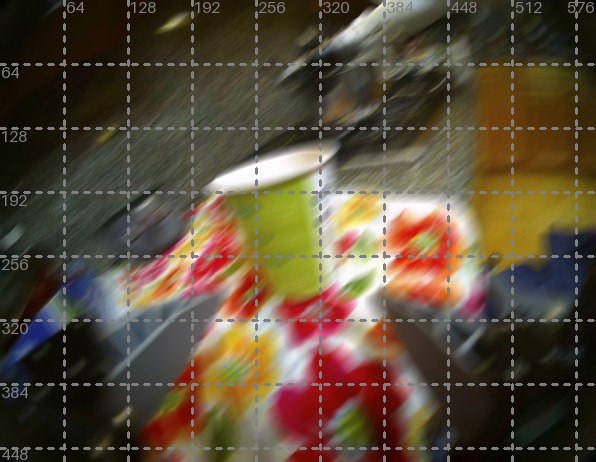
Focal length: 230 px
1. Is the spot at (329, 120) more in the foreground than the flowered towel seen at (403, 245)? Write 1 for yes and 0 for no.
0
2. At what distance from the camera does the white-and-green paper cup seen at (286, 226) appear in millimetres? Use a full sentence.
From where the picture was taken, the white-and-green paper cup seen at (286, 226) is about 131 mm away.
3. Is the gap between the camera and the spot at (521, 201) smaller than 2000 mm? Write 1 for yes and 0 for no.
1
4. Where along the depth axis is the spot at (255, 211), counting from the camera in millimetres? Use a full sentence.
The spot at (255, 211) is at a depth of 126 mm.
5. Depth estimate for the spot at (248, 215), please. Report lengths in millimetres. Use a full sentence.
From where the picture was taken, the spot at (248, 215) is about 129 mm away.
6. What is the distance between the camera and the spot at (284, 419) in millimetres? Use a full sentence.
The picture puts the spot at (284, 419) at a depth of 108 mm.
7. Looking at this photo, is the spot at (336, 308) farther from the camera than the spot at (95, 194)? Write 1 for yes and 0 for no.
0
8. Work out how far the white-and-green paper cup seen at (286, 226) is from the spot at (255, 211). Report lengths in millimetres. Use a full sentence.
Taking depth into account, the white-and-green paper cup seen at (286, 226) and the spot at (255, 211) are 20 mm apart.
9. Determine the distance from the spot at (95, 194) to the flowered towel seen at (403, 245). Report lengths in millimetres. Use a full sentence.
The distance of the spot at (95, 194) from the flowered towel seen at (403, 245) is about 619 mm.
